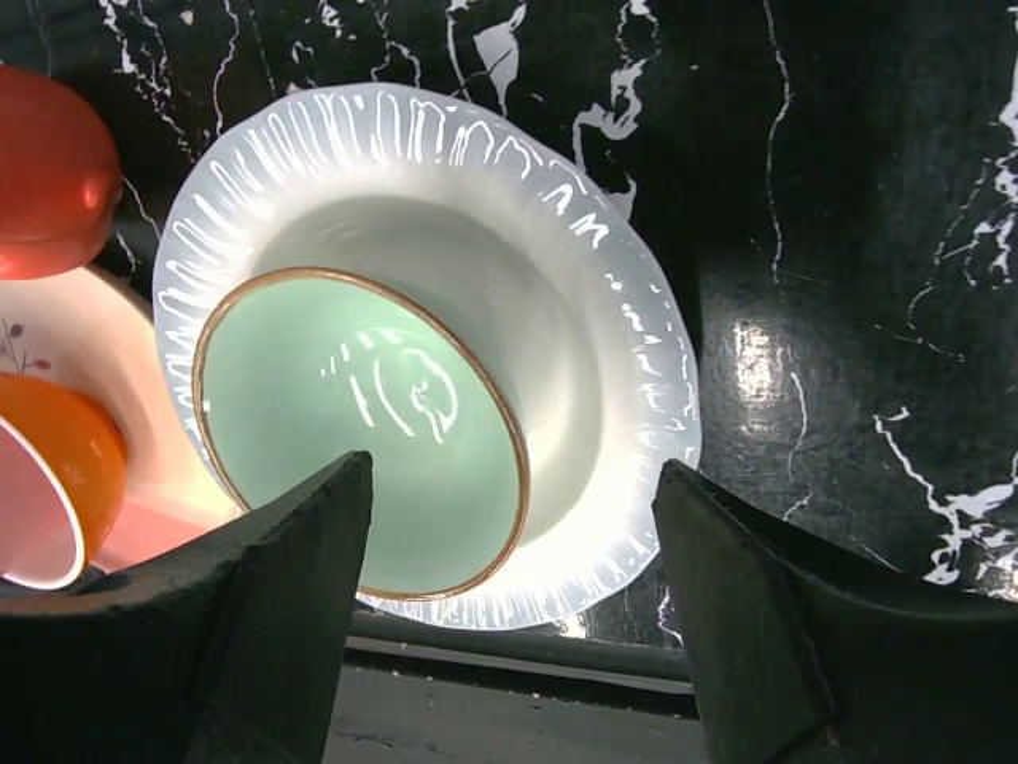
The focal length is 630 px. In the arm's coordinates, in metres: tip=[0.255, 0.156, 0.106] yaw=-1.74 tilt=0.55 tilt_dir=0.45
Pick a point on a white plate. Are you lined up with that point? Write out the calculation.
White plate: at (393, 183)
Spot straight below the gripper: (579, 364)
Gap right in the image ~ -0.055 m
Gap up in the image ~ 0.057 m
Image right, in the arm's axes = (cos(yaw), sin(yaw)) = (cos(-1.74), sin(-1.74)) = (-0.168, -0.986)
Image up, in the arm's axes = (-sin(yaw), cos(yaw)) = (0.986, -0.168)
Move = gap right * image right + gap up * image up = -0.055 * (-0.168, -0.986) + 0.057 * (0.986, -0.168) = (0.065, 0.045) m
Goal = tip + move = (0.255, 0.156) + (0.065, 0.045) = (0.320, 0.201) m
Length of the move = sqrt(0.065**2 + 0.045**2) = 0.079 m
Lined up (within 0.02 m)? 0.079 >= 0.02, so no
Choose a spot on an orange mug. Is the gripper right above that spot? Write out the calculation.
Orange mug: at (61, 444)
Spot straight below the gripper: (579, 364)
Gap right in the image ~ -0.230 m
Gap up in the image ~ -0.057 m
Image right, in the arm's axes = (cos(yaw), sin(yaw)) = (cos(-1.74), sin(-1.74)) = (-0.168, -0.986)
Image up, in the arm's axes = (-sin(yaw), cos(yaw)) = (0.986, -0.168)
Move = gap right * image right + gap up * image up = -0.230 * (-0.168, -0.986) + (-0.057) * (0.986, -0.168) = (-0.018, 0.236) m
Goal = tip + move = (0.255, 0.156) + (-0.018, 0.236) = (0.237, 0.392) m
Length of the move = sqrt((-0.018)**2 + 0.236**2) = 0.237 m
Lined up (within 0.02 m)? 0.237 >= 0.02, so no
